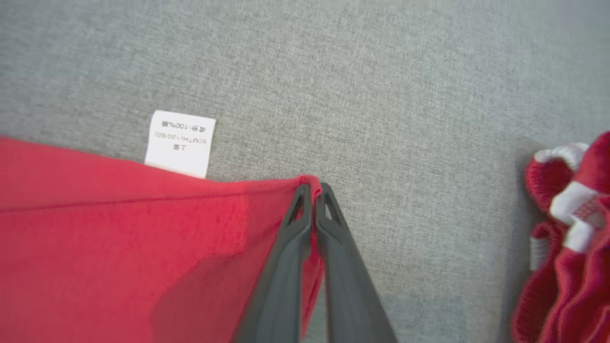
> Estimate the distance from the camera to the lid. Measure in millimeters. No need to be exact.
Not found
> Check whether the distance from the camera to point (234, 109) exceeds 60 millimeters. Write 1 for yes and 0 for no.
1
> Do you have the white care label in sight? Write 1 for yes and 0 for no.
1
